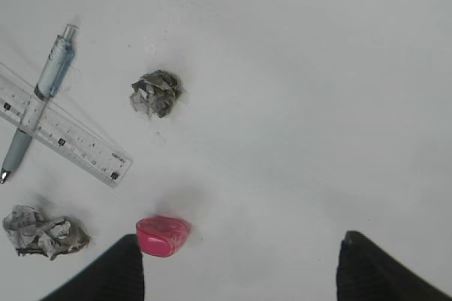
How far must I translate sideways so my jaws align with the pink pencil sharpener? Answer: Left 57 mm.
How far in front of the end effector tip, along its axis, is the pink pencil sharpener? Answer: 139 mm.
